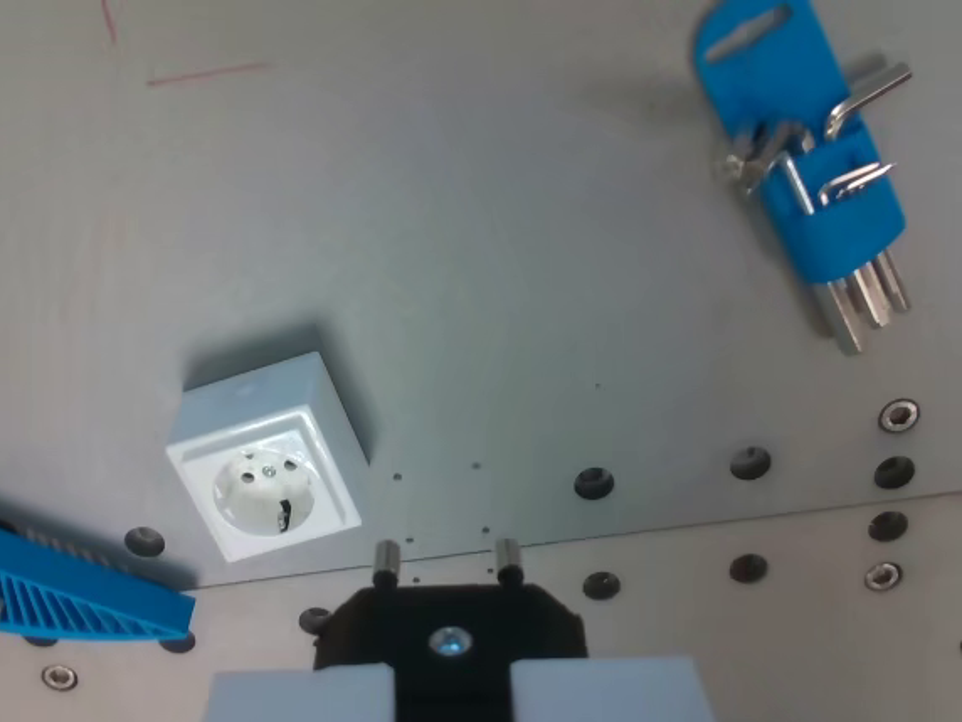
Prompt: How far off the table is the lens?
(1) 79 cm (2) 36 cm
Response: (2)

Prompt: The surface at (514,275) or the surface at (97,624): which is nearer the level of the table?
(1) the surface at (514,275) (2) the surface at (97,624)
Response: (1)

